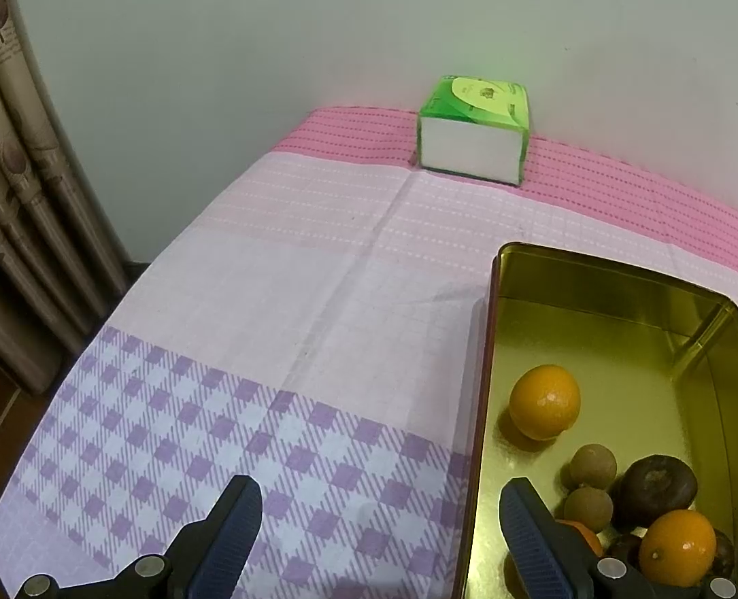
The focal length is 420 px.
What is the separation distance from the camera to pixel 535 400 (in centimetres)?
17.6

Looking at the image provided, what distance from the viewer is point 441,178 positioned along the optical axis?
0.359 metres

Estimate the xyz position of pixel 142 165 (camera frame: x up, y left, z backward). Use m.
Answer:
(0.275, 0.430, -0.694)

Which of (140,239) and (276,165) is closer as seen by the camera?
(276,165)

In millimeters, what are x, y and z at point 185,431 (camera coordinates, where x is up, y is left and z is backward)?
(-69, 102, -206)

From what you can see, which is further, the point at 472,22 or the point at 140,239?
the point at 140,239

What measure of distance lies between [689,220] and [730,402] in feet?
0.746

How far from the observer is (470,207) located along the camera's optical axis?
328 mm

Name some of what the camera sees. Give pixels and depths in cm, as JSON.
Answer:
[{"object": "gold metal tray", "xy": [636, 293], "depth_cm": 22.2}]

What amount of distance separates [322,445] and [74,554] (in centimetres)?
16.0

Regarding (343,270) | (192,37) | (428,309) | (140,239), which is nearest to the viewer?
(428,309)

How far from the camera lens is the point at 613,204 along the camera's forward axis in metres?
0.339

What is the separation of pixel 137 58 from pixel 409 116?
1.474ft

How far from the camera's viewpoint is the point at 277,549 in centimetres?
16.3

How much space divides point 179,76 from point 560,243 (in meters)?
0.570

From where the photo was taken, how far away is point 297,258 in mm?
292

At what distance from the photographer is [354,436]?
7.85 inches

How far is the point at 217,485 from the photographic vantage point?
0.185 m
